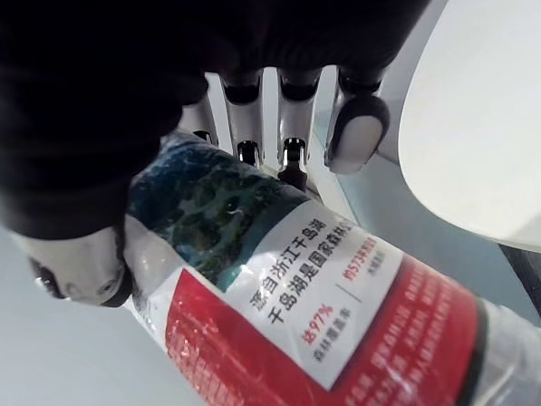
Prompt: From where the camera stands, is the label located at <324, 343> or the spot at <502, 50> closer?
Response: When the label located at <324, 343> and the spot at <502, 50> are compared by distance to the camera, the closer is the label located at <324, 343>.

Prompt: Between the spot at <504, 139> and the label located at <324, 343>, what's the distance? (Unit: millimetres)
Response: The Euclidean distance from the spot at <504, 139> to the label located at <324, 343> measures 260 millimeters.

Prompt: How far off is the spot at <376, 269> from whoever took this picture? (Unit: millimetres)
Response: In camera coordinates, the spot at <376, 269> has a depth of 67 millimeters.

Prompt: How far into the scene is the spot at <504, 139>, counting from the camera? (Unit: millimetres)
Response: The spot at <504, 139> sits 230 millimeters from the camera.

